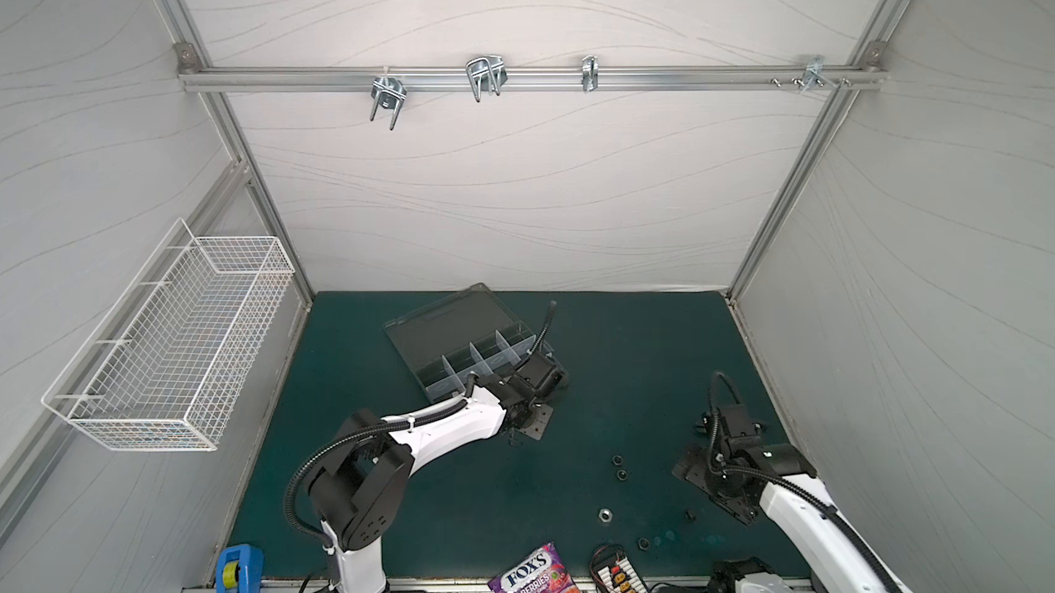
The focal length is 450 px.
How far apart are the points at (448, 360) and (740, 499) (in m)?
0.630
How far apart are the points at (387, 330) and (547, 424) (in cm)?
53.7
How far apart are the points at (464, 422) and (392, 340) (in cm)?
60.4
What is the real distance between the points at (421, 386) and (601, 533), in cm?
47.9
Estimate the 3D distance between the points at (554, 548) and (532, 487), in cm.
12.6
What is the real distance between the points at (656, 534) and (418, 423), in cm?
56.7
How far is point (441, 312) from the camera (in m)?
1.203
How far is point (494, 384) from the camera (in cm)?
66.5
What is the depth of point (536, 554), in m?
0.794
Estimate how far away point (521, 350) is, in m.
1.083
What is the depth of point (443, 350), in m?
1.097
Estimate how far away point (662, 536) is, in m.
0.839
